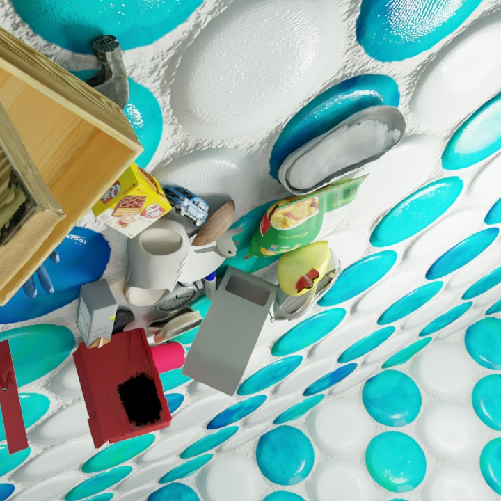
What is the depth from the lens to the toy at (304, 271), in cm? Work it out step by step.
Edge pixels: (305, 245), (305, 292)
Actual size across the line of sight ≈ 10.0 cm
Size in pixels = 292 - 245 = 47 px
Focal length ≈ 640 px
Depth = focal length × actual size / size in pixels = 640 × 10.0 / 47 = 136.2 cm
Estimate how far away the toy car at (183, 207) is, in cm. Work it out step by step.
Edge pixels: (163, 187), (207, 218)
Actual size across the line of sight ≈ 8.8 cm
Size in pixels = √((207 - 163)² + (218 - 187)²) = 54 px
Depth = focal length × actual size / size in pixels = 640 × 8.8 / 54 = 104.3 cm
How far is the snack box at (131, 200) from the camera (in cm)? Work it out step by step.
Edge pixels: (156, 178), (111, 227)
Actual size across the line of sight ≈ 9.8 cm
Size in pixels = √((156 - 111)² + (227 - 178)²) = 67 px
Depth = focal length × actual size / size in pixels = 640 × 9.8 / 67 = 93.6 cm
